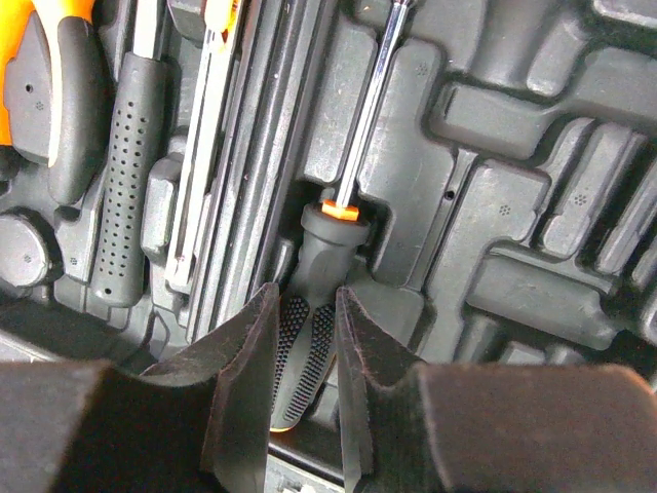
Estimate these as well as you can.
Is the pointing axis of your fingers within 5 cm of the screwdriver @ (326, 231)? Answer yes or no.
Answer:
Yes.
